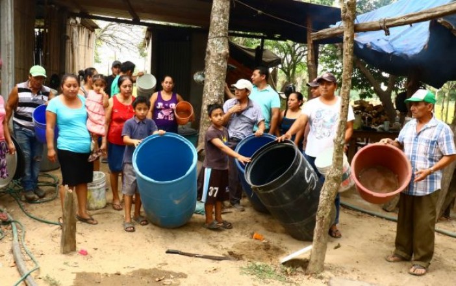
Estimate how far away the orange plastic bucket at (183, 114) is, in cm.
517.4
